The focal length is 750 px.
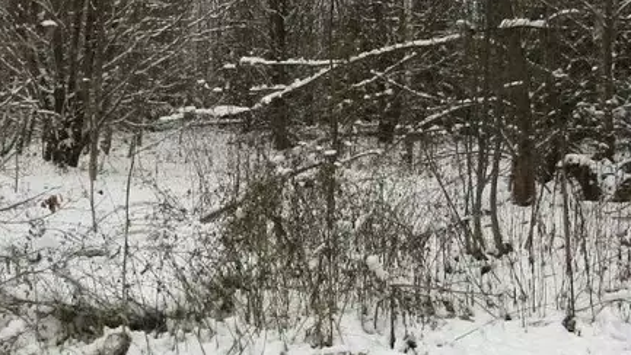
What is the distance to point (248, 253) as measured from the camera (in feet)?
21.7

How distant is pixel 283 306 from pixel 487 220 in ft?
12.6

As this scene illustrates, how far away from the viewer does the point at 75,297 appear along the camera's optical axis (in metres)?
5.69

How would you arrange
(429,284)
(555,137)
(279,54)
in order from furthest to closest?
(279,54) > (555,137) > (429,284)

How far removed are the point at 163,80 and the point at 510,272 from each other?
35.2 ft

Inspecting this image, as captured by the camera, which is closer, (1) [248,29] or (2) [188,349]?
(2) [188,349]

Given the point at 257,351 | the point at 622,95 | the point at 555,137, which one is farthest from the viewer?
the point at 622,95

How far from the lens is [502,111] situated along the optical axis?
8.43m

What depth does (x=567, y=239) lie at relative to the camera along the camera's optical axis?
656 cm

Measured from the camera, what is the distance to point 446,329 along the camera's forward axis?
20.1 ft

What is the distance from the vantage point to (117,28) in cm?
1322

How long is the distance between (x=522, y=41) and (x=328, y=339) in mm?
4496

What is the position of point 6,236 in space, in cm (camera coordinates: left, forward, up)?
(320, 744, -61)

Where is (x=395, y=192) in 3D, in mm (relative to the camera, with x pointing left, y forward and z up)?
(-877, 8507, -178)

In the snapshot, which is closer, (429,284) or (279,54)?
(429,284)

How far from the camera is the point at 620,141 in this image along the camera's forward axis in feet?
37.5

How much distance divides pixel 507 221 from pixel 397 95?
353cm

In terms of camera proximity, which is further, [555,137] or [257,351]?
[555,137]

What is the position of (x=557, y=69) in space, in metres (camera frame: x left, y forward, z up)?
(-3.40, 11.05, 1.53)

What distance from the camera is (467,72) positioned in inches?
349

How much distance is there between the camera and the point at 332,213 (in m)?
6.86

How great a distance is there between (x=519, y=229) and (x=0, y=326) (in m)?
5.89

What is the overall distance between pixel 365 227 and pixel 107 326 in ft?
8.41
